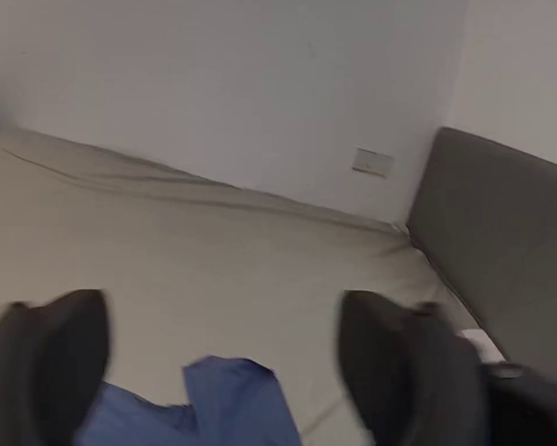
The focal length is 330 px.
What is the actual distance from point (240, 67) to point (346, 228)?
78.9 cm

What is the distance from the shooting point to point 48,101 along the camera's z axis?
1212 mm

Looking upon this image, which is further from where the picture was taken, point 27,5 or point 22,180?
point 27,5

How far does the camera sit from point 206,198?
4.003 ft

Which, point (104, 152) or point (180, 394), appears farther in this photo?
point (104, 152)

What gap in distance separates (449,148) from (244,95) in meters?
0.89

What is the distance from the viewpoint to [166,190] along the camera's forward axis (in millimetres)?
1169

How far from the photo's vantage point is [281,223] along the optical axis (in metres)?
1.22

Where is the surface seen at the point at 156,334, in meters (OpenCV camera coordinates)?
(-0.224, 0.223, 0.585)

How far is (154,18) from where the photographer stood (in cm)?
110.1

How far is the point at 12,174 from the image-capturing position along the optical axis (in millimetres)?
869

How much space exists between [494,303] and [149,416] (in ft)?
3.04

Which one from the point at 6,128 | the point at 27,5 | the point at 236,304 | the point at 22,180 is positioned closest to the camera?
the point at 236,304

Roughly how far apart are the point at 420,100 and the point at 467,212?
1.833 feet

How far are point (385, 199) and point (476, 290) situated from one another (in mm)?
658

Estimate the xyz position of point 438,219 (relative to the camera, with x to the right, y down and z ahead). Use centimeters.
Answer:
(64.5, 1.2, 124.2)

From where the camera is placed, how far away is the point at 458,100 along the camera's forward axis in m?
1.26

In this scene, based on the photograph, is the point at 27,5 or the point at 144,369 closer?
the point at 144,369

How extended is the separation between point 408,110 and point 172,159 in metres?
1.08

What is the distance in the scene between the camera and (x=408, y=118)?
1.34 metres

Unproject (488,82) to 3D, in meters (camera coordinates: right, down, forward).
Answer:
(0.859, -0.492, 1.060)

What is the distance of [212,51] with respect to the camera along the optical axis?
1183 millimetres

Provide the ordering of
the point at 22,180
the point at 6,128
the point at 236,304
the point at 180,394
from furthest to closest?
the point at 6,128 → the point at 22,180 → the point at 236,304 → the point at 180,394
